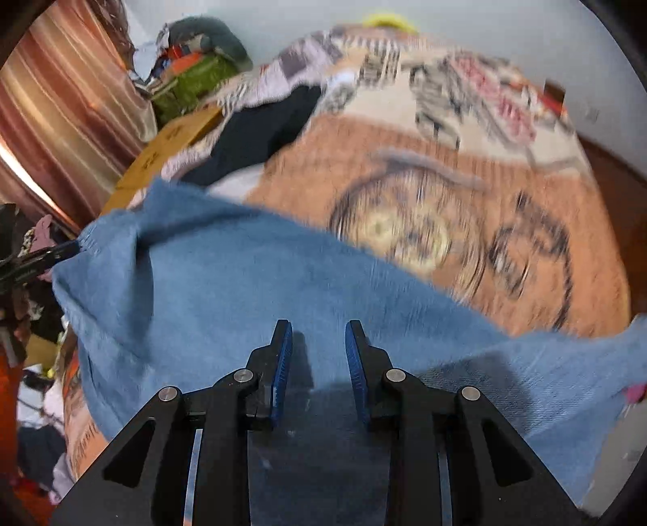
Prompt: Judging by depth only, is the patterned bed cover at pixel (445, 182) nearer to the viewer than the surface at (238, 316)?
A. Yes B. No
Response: B

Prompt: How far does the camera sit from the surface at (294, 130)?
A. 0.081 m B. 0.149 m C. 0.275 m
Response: C

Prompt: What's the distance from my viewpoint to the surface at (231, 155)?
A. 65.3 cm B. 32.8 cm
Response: B

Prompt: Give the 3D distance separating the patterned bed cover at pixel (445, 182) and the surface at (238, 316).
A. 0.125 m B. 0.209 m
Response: B

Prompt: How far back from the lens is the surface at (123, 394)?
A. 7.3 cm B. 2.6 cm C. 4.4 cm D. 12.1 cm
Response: D

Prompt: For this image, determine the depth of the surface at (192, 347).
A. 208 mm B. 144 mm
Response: B

